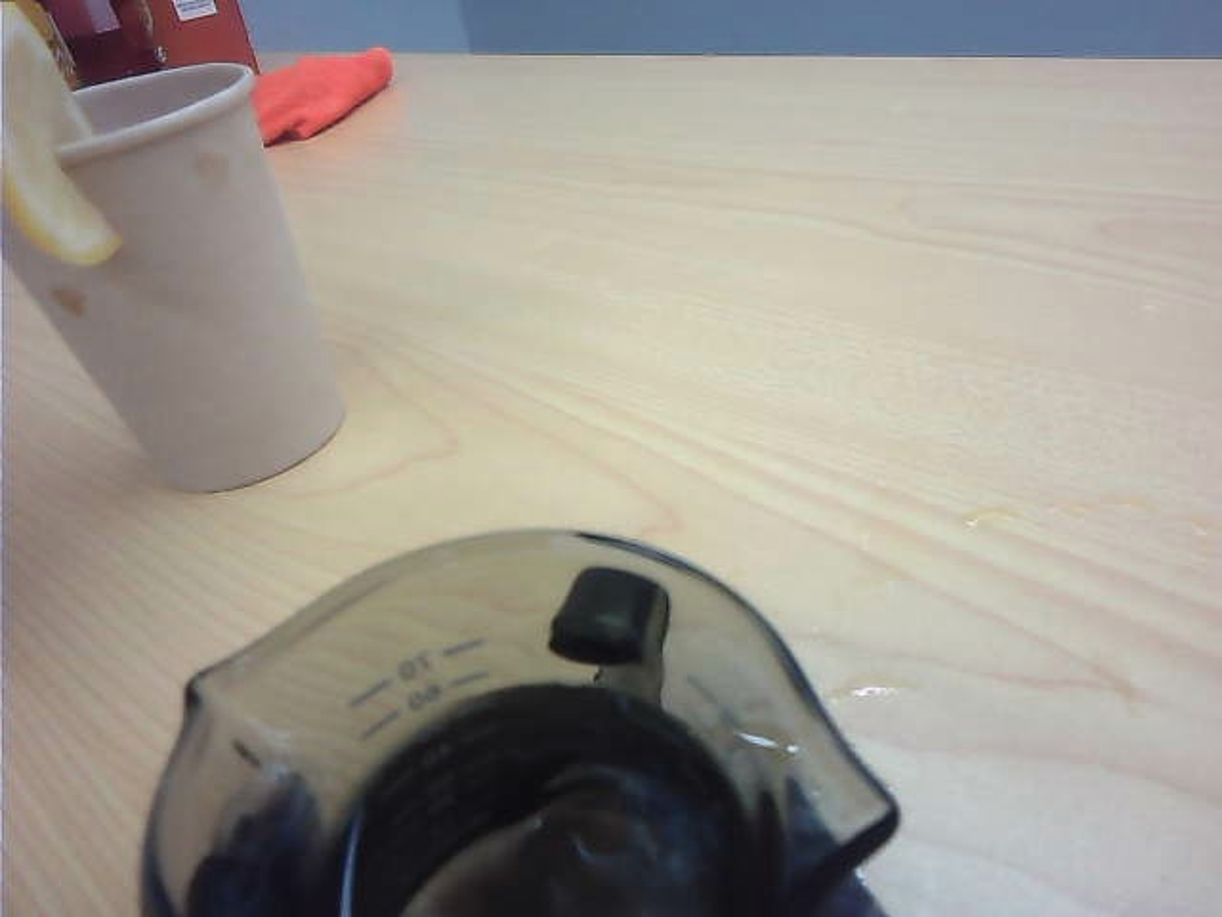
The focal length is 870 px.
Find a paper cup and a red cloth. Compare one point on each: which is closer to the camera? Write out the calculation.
Paper cup: at (193, 325), depth ≈ 20.5 cm
Red cloth: at (316, 90), depth ≈ 56.6 cm
Compare the depths: 20.5 < 56.6
Closer: paper cup
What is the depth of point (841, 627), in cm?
16.3
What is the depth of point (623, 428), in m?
0.228
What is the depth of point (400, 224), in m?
0.387
